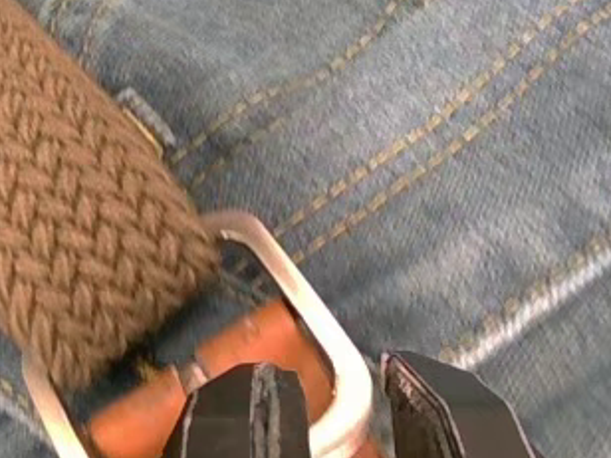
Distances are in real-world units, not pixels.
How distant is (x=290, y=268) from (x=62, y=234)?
0.04m

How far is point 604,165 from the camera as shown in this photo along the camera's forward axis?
0.14m

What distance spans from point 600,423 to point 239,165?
0.262 ft

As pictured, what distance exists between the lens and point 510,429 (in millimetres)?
74

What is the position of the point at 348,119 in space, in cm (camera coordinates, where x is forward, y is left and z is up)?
(15.5, -0.8, 2.1)

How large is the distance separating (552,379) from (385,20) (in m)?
0.09

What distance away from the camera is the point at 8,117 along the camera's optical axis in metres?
0.12

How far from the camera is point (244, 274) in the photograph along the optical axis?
13.4cm

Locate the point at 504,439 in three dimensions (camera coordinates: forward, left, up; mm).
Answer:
(72, -19, -20)

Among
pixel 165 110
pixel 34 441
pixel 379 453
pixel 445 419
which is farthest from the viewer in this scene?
pixel 165 110

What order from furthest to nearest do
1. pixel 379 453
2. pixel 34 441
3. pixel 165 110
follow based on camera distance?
pixel 165 110 → pixel 34 441 → pixel 379 453

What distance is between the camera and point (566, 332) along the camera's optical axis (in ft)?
0.40

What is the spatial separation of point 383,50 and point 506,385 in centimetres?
7.5

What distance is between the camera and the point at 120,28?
6.85 inches

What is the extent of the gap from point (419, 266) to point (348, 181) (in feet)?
0.07

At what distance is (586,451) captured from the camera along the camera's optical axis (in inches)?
4.41

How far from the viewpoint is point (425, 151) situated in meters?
0.15

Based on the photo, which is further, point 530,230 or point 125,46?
point 125,46

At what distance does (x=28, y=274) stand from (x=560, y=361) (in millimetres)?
82

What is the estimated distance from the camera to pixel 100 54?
0.558 ft

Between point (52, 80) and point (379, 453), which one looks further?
point (52, 80)

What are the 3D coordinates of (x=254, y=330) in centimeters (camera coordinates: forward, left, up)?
(11.6, 0.8, -1.5)

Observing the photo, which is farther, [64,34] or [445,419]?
[64,34]
